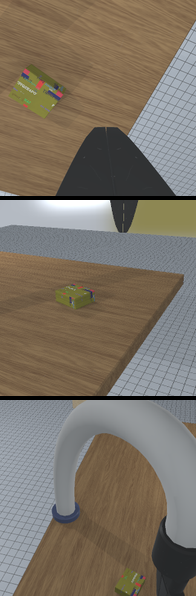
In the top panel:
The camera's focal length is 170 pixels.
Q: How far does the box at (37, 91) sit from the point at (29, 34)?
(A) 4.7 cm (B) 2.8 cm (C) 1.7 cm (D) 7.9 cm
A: (D)
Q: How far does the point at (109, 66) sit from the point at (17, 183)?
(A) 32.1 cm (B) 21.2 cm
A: (A)
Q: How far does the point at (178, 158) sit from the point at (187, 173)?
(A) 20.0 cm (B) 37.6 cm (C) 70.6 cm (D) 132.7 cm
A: (A)
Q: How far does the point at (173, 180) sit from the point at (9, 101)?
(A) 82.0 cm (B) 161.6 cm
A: (B)
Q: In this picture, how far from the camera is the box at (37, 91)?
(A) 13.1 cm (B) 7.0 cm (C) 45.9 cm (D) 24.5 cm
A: (D)
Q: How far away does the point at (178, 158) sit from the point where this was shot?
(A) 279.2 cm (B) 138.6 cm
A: (B)
